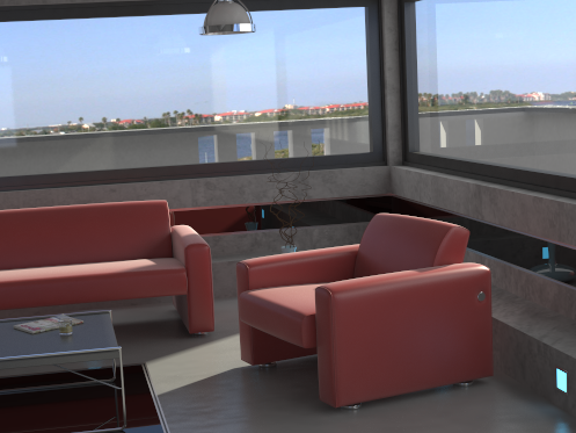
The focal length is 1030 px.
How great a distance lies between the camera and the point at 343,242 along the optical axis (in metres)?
8.97

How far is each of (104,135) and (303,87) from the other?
175cm

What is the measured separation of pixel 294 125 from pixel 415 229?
121 inches

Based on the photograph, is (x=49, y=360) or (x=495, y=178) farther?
(x=495, y=178)

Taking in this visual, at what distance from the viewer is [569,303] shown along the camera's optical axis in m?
6.00

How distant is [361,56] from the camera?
29.4 feet

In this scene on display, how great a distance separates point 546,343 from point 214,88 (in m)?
4.18

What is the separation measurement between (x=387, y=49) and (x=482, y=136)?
1.71 m

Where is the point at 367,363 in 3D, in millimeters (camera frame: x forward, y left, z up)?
(5399, -415, -768)

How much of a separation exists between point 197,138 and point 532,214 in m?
3.33

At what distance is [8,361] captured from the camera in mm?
5044

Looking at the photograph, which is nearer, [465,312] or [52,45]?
[465,312]

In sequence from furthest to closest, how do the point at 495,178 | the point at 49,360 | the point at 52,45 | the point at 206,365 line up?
1. the point at 52,45
2. the point at 495,178
3. the point at 206,365
4. the point at 49,360

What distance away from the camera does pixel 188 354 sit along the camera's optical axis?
6.69m

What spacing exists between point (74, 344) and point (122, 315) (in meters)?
2.63

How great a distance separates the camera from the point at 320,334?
539cm

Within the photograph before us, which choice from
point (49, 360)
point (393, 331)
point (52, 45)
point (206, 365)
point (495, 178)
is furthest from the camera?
point (52, 45)

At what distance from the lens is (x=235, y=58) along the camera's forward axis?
8722mm

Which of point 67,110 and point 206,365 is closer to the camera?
point 206,365

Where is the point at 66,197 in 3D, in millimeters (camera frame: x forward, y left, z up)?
(8388, 1826, 153)

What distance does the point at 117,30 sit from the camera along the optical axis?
8479 millimetres

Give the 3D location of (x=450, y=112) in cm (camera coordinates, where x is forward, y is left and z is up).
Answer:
(805, -125, 81)

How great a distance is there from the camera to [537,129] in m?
6.65
